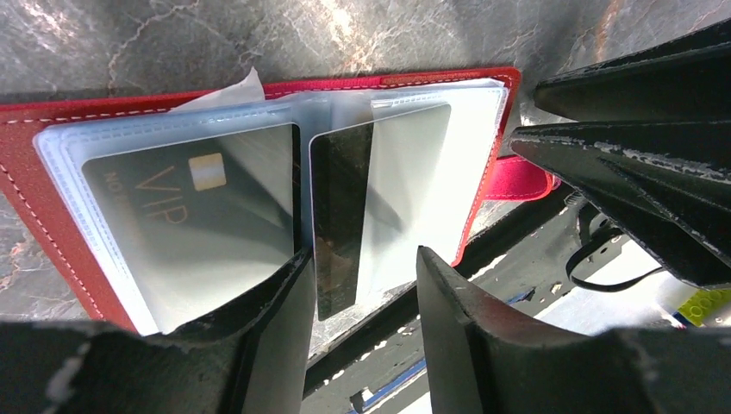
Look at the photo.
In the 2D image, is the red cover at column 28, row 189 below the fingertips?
no
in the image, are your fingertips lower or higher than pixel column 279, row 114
lower
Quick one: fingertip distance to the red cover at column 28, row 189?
approximately 0.10 m
